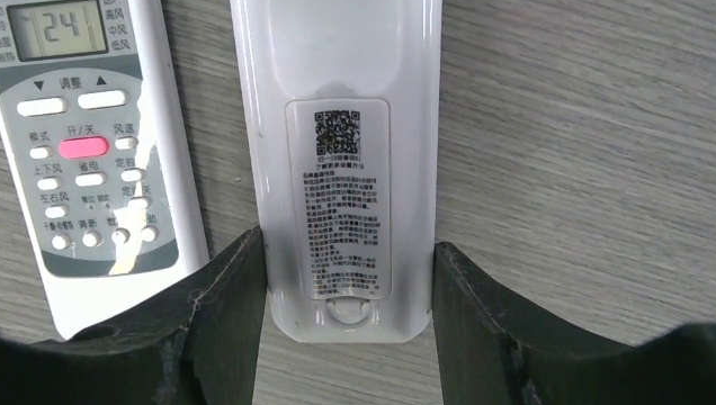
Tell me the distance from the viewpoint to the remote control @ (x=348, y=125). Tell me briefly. Close to 12.1 centimetres.
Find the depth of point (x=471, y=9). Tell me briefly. 15.1 centimetres.
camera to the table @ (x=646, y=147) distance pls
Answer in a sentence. It's 16.0 centimetres away.
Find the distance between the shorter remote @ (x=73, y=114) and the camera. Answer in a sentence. It's about 14.8 centimetres away.
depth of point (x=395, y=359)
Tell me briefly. 18.1 centimetres from the camera.
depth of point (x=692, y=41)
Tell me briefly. About 15.1 centimetres from the camera.
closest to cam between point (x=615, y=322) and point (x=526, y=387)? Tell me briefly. point (x=526, y=387)
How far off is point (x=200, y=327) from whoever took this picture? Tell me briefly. About 8.4 centimetres from the camera.
